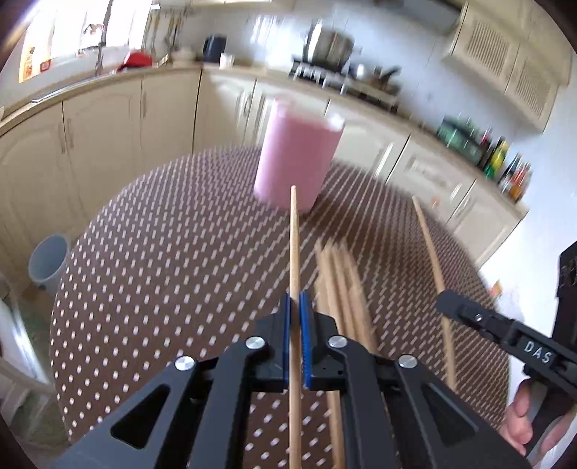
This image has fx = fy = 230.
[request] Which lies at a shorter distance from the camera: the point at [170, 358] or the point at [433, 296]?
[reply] The point at [170, 358] is nearer.
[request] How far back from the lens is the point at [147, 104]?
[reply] Its depth is about 83.5 centimeters.
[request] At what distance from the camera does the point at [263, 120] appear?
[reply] Depth: 109.4 centimeters.
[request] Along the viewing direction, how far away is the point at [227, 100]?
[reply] Somewhere near 109.5 centimeters.
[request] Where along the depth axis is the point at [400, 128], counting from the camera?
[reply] Close to 84.6 centimeters.
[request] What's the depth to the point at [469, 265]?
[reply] Roughly 29.6 centimeters.
